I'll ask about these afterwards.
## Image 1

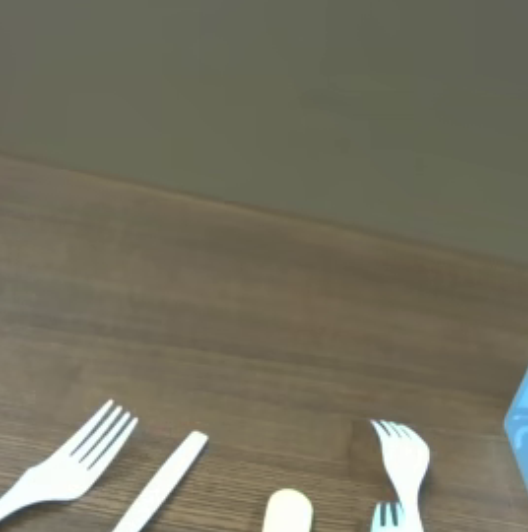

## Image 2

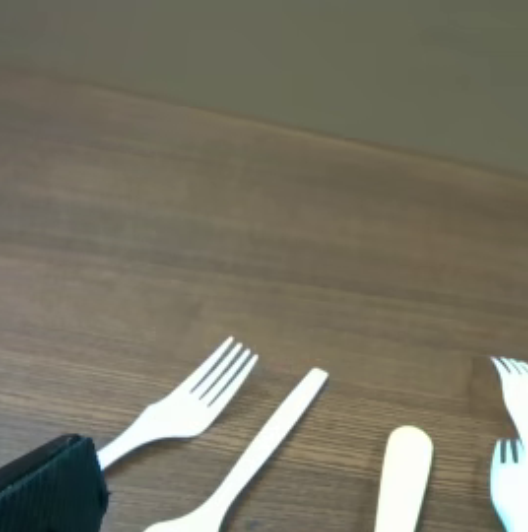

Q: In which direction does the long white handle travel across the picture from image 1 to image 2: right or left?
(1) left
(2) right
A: 2
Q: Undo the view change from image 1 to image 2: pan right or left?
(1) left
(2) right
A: 2
